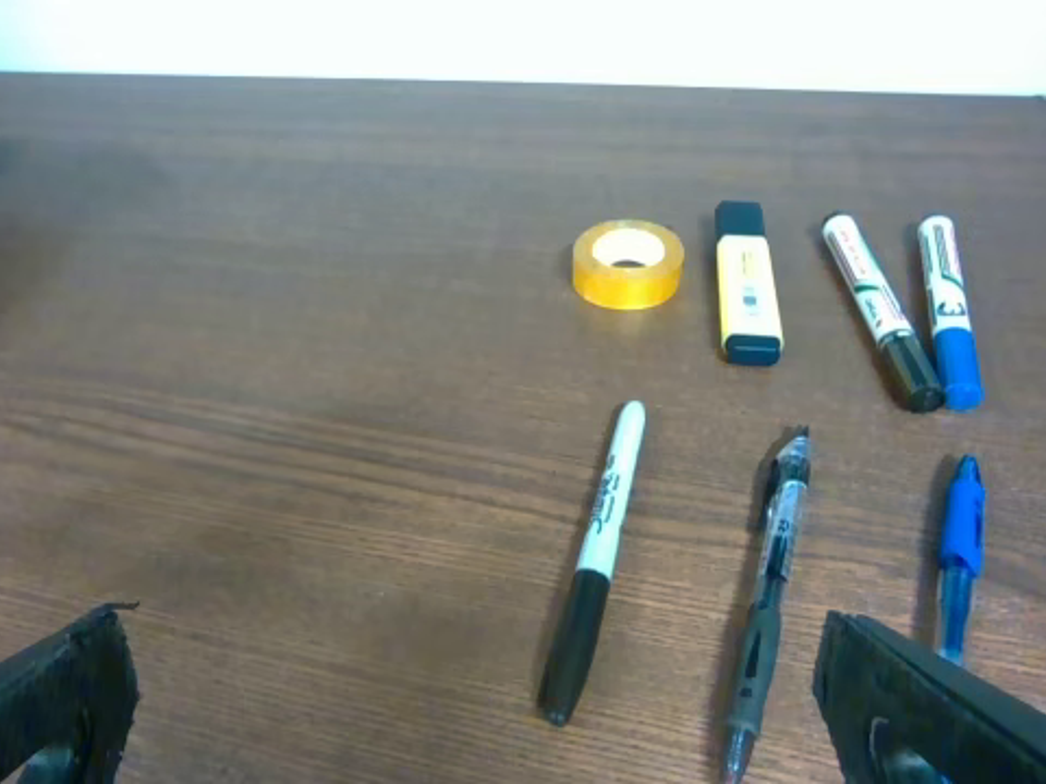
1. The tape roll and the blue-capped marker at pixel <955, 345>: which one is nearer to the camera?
The blue-capped marker, I think.
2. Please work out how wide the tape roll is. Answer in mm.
52 millimeters or so.
